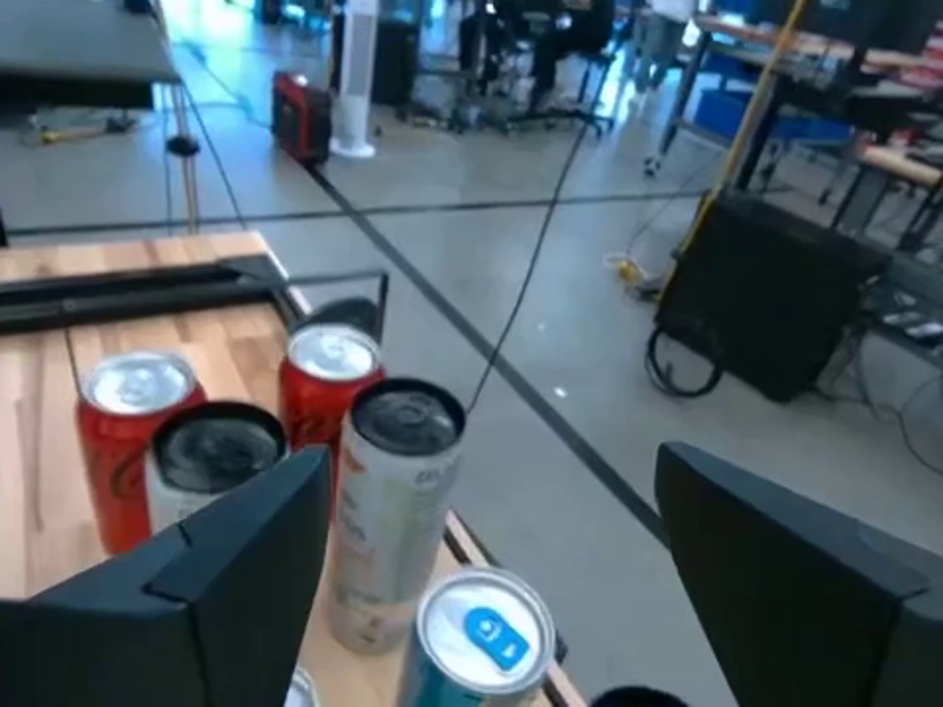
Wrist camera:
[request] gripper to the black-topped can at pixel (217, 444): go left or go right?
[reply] left
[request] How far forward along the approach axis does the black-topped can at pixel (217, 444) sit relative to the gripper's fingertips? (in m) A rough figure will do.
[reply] 0.14 meters
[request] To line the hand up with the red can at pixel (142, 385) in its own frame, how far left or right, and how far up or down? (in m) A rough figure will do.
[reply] left 0.17 meters and down 0.07 meters
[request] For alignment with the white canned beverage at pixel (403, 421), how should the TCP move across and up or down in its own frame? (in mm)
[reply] left 28 millimeters and down 75 millimeters
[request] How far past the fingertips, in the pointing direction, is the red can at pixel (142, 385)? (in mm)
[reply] 208 millimeters
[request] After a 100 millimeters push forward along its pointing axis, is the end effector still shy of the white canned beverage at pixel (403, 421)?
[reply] yes
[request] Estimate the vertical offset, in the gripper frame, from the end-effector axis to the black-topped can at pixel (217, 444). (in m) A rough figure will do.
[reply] down 0.07 meters
